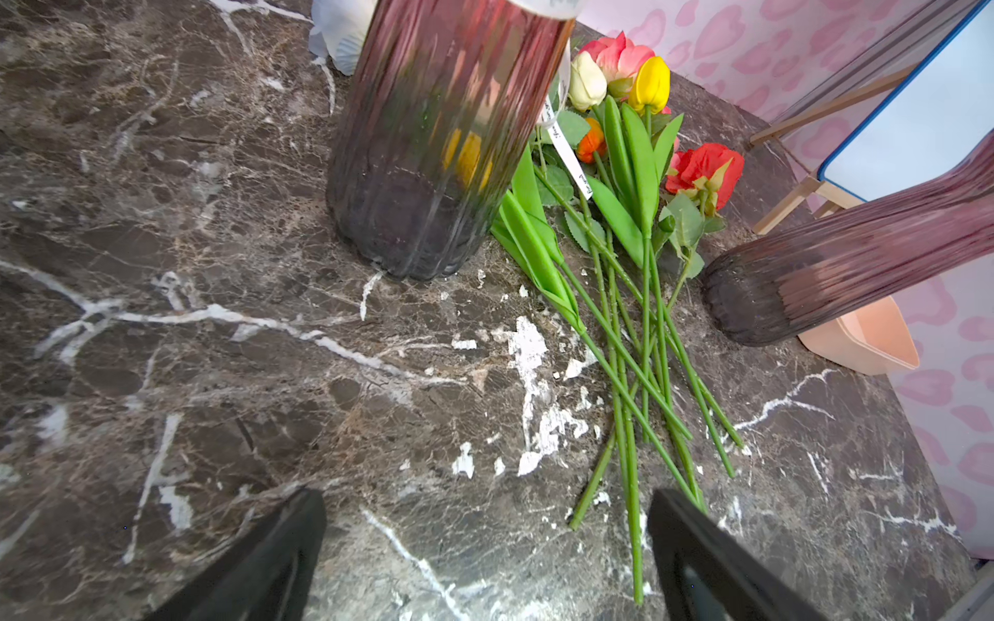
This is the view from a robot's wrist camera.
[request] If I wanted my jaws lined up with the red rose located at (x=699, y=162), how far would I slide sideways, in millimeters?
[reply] Lining my fingers up with the red rose located at (x=699, y=162) takes a sideways move of 243 millimeters to the right.
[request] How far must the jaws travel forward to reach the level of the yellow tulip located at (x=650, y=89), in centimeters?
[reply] For the fingertips to be even with the yellow tulip located at (x=650, y=89), the arm must advance 31.7 centimeters.
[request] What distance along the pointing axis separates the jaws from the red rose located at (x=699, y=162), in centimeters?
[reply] Along the tool axis, the red rose located at (x=699, y=162) sits beyond the tool tip by 36.0 centimeters.
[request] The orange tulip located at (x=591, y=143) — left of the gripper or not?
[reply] no
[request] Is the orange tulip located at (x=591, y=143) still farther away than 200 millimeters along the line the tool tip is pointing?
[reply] yes
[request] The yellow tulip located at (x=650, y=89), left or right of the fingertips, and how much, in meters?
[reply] Laterally, the yellow tulip located at (x=650, y=89) lies away from the gripper tips by 0.155 meters to the right.
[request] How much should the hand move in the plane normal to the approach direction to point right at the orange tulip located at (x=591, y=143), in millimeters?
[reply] The in-plane displacement from the gripper axis to the orange tulip located at (x=591, y=143) amounts to 102 millimeters to the right and 70 millimeters up.
